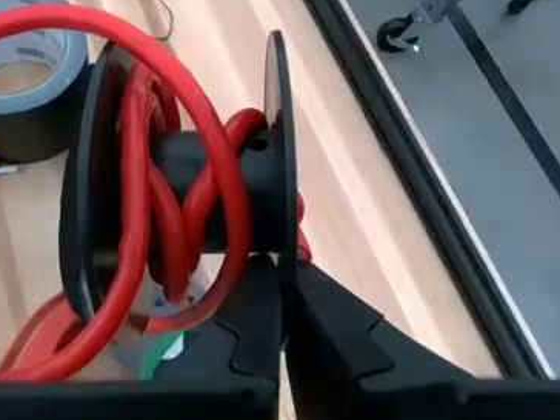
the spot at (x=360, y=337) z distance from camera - 7.0 centimeters
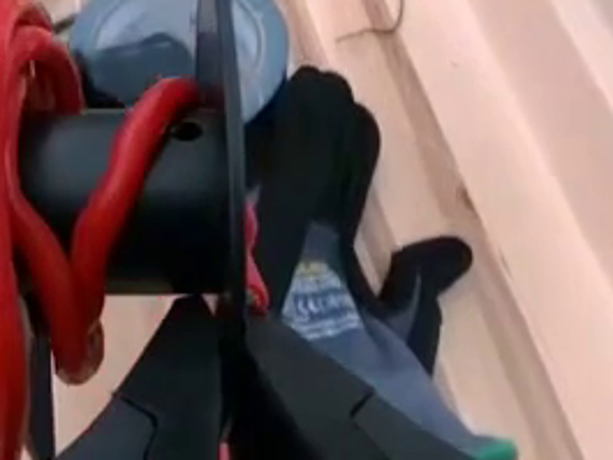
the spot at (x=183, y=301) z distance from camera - 10.0 centimeters
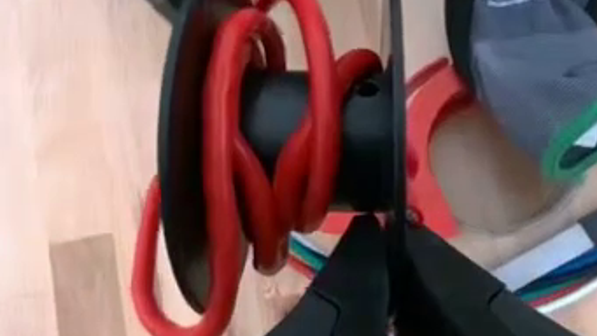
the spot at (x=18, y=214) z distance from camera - 36.9 centimeters
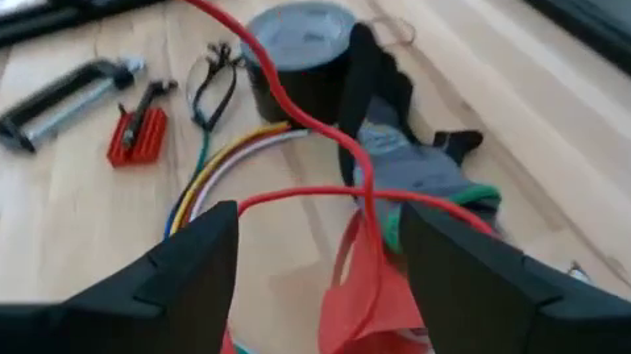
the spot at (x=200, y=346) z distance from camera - 7.3 centimeters
